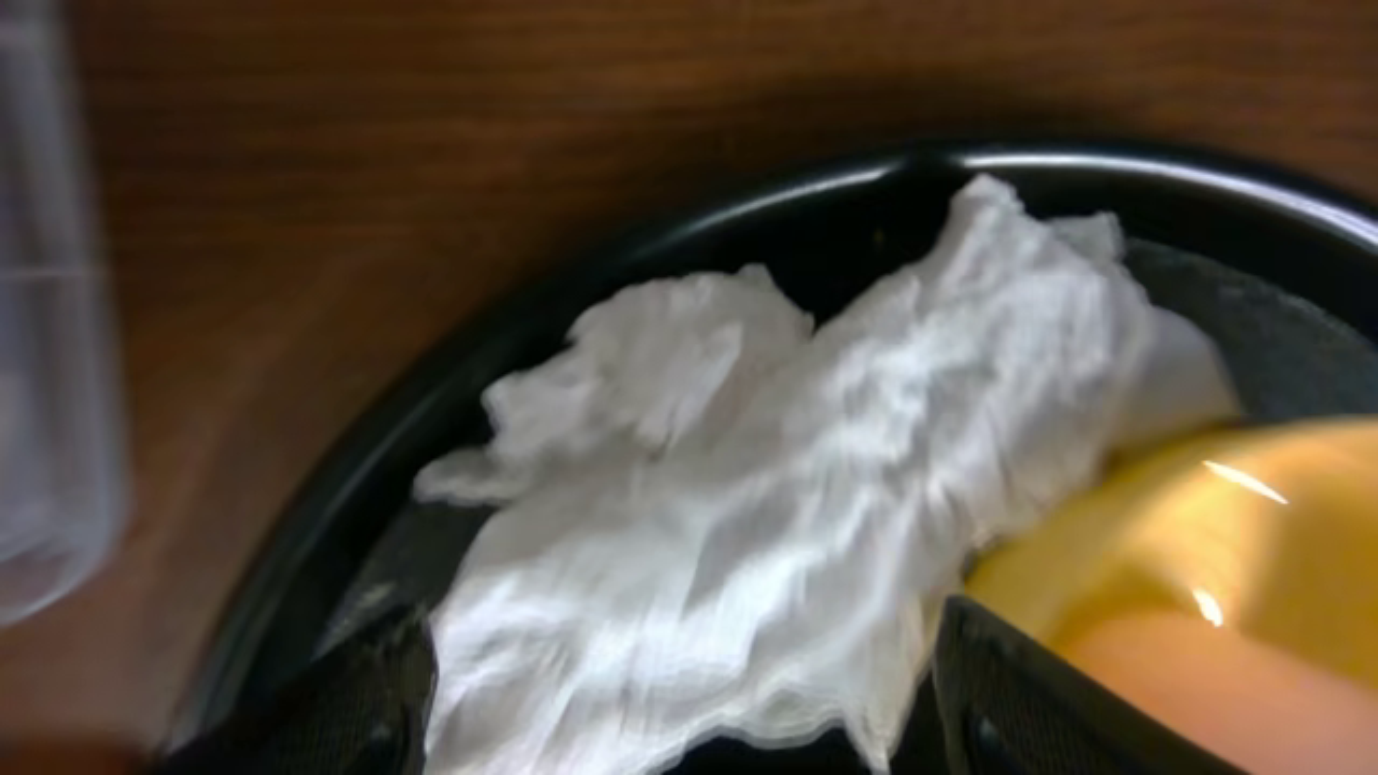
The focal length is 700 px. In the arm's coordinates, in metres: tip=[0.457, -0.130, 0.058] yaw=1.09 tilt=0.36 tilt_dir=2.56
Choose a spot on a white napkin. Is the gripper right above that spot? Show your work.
White napkin: pixel (763, 476)
Going straight down, the gripper lands at: (679, 571)
Offset right in the image ≈ 0.014 m
Offset up in the image ≈ 0.018 m
Image right, in the arm's axes = (cos(yaw), sin(yaw)) = (cos(1.09), sin(1.09)) = (0.462, 0.887)
Image up, in the arm's axes = (-sin(yaw), cos(yaw)) = (-0.887, 0.462)
Move = offset right * image right + offset up * image up = 0.014 * (0.462, 0.887) + 0.018 * (-0.887, 0.462) = (-0.009, 0.021) m
New position = tip + move = (0.457, -0.130) + (-0.009, 0.021) = (0.448, -0.109) m
Distance to move = sqrt((-0.009)^2 + 0.021^2) = 0.023 m
Lined up (within 0.02 m)? 0.023 >= 0.02, so no
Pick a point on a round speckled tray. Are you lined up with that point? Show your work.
Round speckled tray: pixel (367, 550)
Going straight down, the gripper lands at: (679, 571)
Offset right in the image ≈ -0.067 m
Offset up in the image ≈ -0.007 m (measured parallel to the ground, though from here the point appears above the landing spot)
Image right, in the arm's axes = (cos(yaw), sin(yaw)) = (cos(1.09), sin(1.09)) = (0.462, 0.887)
Image up, in the arm's axes = (-sin(yaw), cos(yaw)) = (-0.887, 0.462)
Move = offset right * image right + offset up * image up = -0.067 * (0.462, 0.887) + (-0.007) * (-0.887, 0.462) = (-0.025, -0.063) m
New position = tip + move = (0.457, -0.130) + (-0.025, -0.063) = (0.432, -0.193) m
Distance to move = sqrt((-0.025)^2 + (-0.063)^2) = 0.068 m
Lined up (within 0.02 m)? 0.068 >= 0.02, so no
